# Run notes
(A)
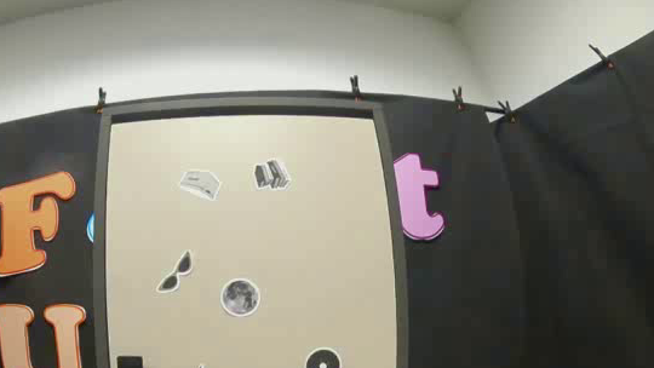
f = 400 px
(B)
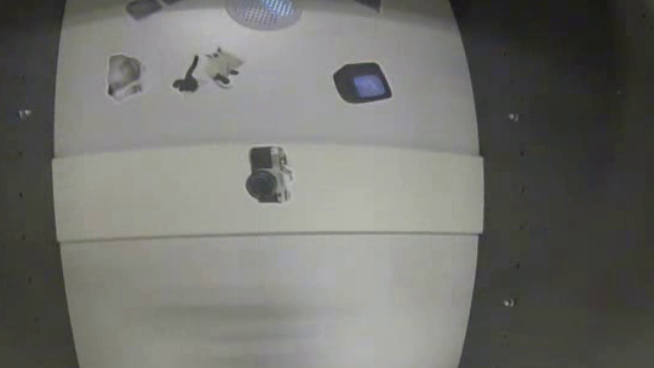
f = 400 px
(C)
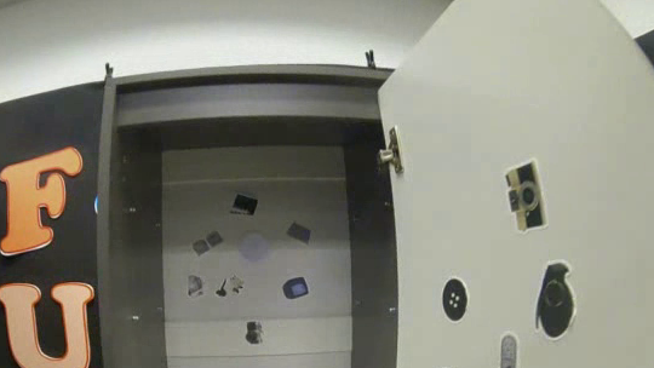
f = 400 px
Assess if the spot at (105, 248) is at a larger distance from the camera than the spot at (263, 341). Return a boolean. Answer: False
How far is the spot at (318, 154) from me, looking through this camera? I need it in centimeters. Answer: Roughly 77.8 cm.
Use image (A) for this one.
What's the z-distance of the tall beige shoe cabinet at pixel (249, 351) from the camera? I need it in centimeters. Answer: That's 37.7 cm.
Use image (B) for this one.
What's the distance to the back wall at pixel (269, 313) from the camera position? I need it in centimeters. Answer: Maybe 27.0 cm.
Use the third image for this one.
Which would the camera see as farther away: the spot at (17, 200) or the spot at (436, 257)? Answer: The spot at (17, 200) is further.
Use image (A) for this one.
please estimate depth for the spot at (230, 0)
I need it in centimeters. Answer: I'd estimate 144.1 cm.
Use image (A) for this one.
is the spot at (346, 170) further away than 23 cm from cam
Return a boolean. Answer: True
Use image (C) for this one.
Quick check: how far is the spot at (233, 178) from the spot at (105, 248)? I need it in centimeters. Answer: About 36.7 cm apart.
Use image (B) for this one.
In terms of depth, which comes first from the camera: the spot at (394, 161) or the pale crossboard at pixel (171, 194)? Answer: The pale crossboard at pixel (171, 194), I think.
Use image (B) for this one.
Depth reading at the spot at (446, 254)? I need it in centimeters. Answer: Depth: 30.8 cm.
